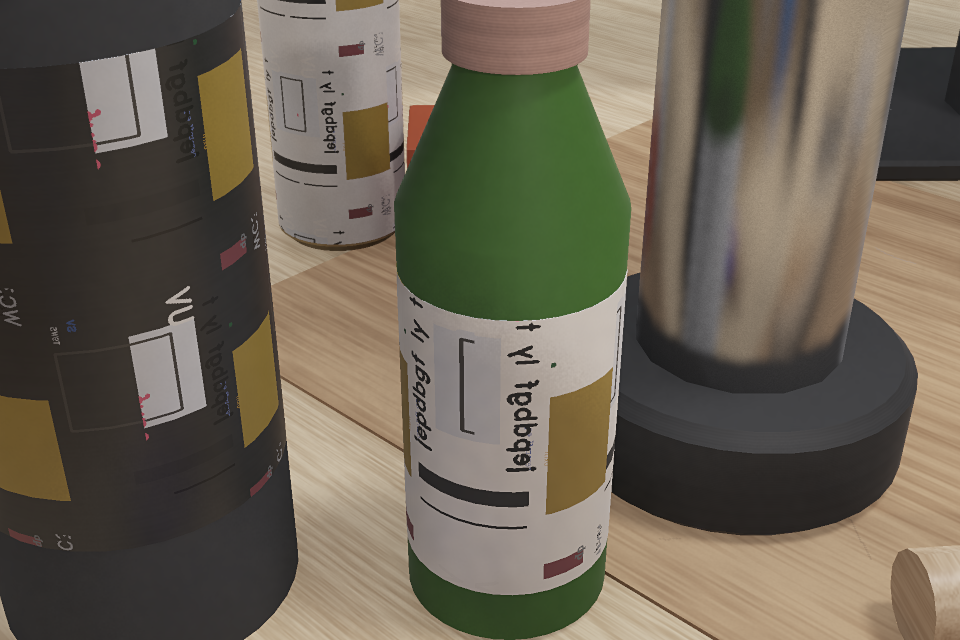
Tell me whether the spot at column 222, row 589 is closer to the camera than the spot at column 708, row 379. Answer yes or no.

Yes

The bottle seen at column 510, row 325 — depth?

Depth: 9.5 inches.

depth from camera for the spot at column 502, row 415

Estimated at 10.0 inches.

Do you think the spot at column 363, row 625 or the spot at column 433, row 180 is closer to the camera?

The spot at column 433, row 180 is the nearer one.

The spot at column 890, row 491 and the spot at column 693, row 0: which is further from the camera?

The spot at column 890, row 491 is farther.

I'd like to know the distance between the spot at column 433, row 180 and the bottle seen at column 510, row 325.

They're about 1.3 inches apart.

